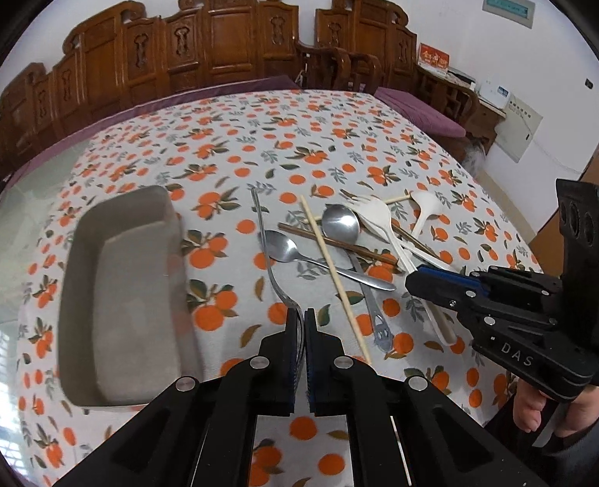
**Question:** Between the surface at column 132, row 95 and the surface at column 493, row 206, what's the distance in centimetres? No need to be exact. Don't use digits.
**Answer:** One hundred forty-nine centimetres.

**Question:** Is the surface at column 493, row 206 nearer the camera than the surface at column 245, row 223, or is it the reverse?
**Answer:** The surface at column 245, row 223.

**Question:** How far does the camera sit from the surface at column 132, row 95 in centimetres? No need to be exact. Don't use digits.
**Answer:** Eighty-one centimetres.

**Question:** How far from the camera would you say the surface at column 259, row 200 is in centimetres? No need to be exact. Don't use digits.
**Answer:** Twenty-nine centimetres.

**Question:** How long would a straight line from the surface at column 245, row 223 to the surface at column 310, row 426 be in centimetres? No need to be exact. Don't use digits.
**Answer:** Twenty-one centimetres.

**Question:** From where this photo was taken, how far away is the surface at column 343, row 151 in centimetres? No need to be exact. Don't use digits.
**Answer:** Thirty-eight centimetres.

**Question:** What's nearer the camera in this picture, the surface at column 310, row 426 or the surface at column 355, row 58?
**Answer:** The surface at column 310, row 426.

